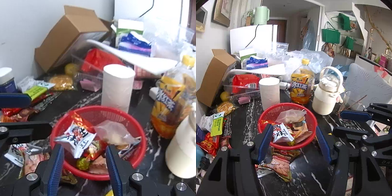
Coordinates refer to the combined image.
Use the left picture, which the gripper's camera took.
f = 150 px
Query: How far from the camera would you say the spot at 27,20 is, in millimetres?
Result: Roughly 463 mm from the viewpoint.
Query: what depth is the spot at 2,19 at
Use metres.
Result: Looks like 0.37 m.
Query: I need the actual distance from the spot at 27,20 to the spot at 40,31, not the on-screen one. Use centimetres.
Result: That's roughly 8 cm.
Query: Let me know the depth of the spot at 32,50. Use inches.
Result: About 21 in from the camera.
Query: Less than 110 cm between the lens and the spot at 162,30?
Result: yes
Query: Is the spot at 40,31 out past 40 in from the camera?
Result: no
